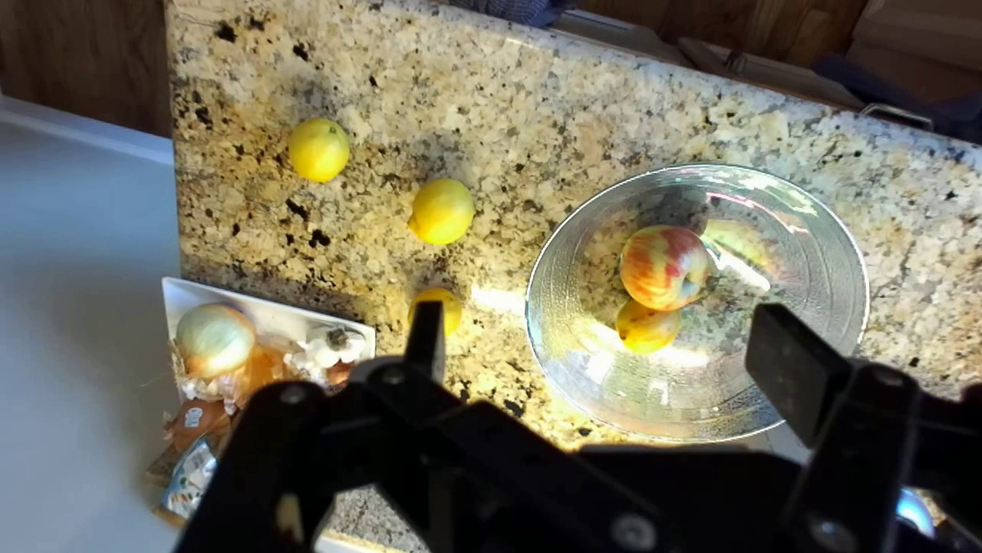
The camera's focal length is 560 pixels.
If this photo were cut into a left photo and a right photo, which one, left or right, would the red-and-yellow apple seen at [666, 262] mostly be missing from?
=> left
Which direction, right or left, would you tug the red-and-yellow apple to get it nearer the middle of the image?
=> left
